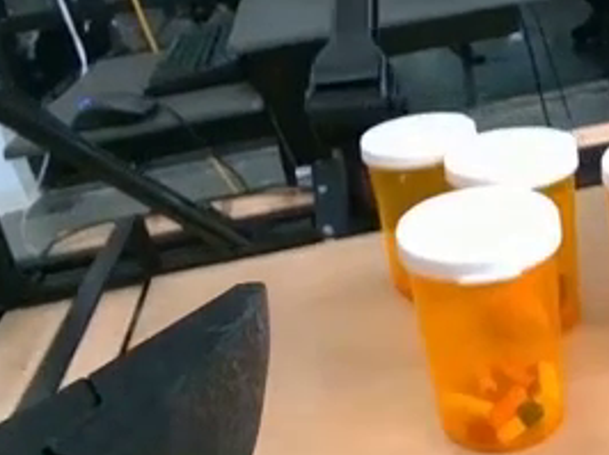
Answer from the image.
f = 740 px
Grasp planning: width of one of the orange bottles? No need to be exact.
~4 centimetres
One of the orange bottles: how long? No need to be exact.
~8 centimetres
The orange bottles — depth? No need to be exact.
~19 centimetres
